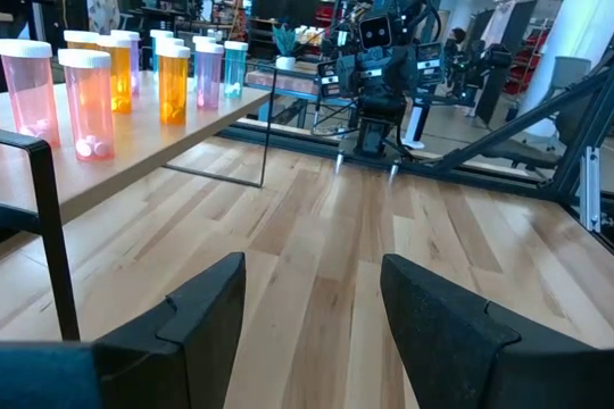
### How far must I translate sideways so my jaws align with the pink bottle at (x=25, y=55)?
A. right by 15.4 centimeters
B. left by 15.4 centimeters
B

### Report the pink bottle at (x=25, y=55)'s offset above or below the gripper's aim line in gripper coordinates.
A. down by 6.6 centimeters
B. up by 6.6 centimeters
B

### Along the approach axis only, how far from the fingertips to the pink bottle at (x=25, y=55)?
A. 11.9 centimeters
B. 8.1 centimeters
A

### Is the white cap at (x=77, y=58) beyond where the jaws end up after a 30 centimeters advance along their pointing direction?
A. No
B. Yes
A

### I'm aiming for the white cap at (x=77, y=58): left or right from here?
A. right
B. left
B

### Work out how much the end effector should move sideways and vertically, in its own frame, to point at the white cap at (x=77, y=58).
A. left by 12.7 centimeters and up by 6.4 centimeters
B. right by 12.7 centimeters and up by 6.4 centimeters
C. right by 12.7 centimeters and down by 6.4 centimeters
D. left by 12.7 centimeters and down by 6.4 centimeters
A

